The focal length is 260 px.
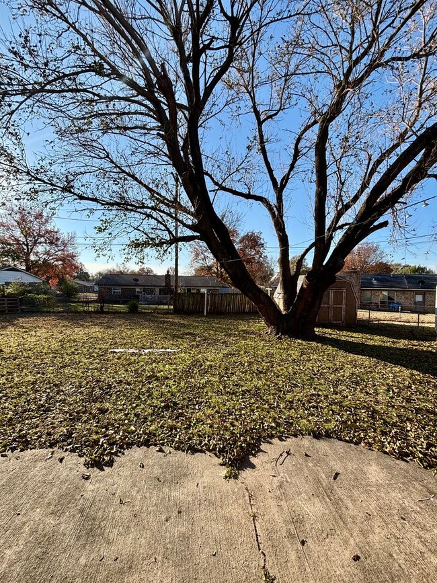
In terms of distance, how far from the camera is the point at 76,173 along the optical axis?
7055 millimetres

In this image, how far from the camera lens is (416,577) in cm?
145

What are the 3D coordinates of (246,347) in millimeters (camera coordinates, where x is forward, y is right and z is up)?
(6848, 722, -1462)

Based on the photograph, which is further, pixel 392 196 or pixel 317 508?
pixel 392 196

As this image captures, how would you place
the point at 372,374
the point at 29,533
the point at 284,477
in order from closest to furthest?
the point at 29,533 < the point at 284,477 < the point at 372,374

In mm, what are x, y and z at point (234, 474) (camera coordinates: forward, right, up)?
(2225, 133, -1537)

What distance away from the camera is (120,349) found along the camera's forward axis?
6469 millimetres

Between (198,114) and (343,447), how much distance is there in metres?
8.02

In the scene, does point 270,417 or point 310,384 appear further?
point 310,384

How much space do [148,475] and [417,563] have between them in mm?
1853

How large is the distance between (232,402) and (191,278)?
3228 centimetres

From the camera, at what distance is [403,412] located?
339cm

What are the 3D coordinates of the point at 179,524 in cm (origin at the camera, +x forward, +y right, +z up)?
(176, -26, -155)

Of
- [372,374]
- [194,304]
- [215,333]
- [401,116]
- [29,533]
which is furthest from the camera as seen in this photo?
[194,304]

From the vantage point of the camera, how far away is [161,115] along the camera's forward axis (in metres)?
6.73

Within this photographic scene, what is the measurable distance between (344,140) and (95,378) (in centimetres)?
868

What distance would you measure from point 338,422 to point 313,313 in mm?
5444

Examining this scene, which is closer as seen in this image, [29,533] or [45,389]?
[29,533]

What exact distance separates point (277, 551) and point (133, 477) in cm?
122

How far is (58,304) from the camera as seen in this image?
1645cm

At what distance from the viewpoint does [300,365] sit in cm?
545

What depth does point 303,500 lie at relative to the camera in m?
1.97

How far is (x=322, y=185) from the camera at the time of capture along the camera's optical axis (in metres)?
7.75
